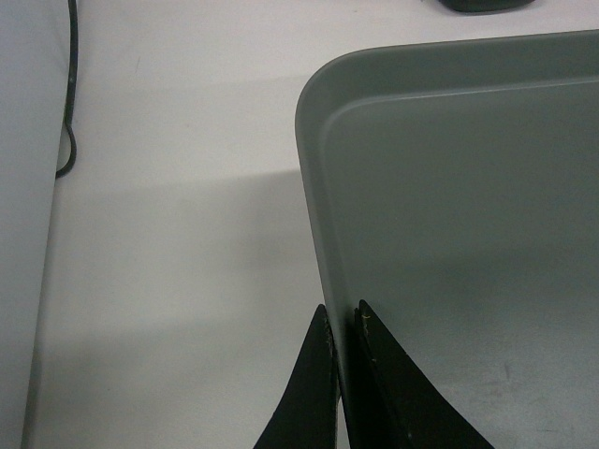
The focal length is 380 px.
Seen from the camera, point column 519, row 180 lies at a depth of 0.13 m.
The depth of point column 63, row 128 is 0.23 m.
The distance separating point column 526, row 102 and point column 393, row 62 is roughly 0.06 m.
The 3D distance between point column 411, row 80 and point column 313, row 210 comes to 0.07 m.
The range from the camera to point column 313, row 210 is 0.11 m.
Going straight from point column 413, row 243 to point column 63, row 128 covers 0.22 m.
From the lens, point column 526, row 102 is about 0.15 m away.
